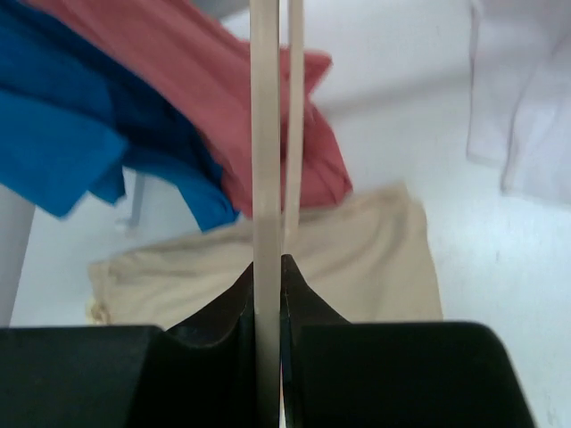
Of the two, the spot at column 484, row 149 and the spot at column 122, row 405, which one is farther back?
Answer: The spot at column 484, row 149.
Based on this photo, what's the distance between the spot at column 55, row 107 and the spot at column 82, row 125?
Answer: ~2.1 cm.
What distance is the spot at column 456, row 262 from the camera at?
Answer: ~37.0 cm.
From this vantage point, how far off is the spot at column 376, row 40?
Answer: ~48.8 cm.
Straight-line distance, the spot at column 122, row 405 to the spot at column 376, row 40?
Answer: ~54.5 cm.
Is the camera closer to the spot at column 55, row 107 than to the spot at column 528, row 168?
Answer: Yes.
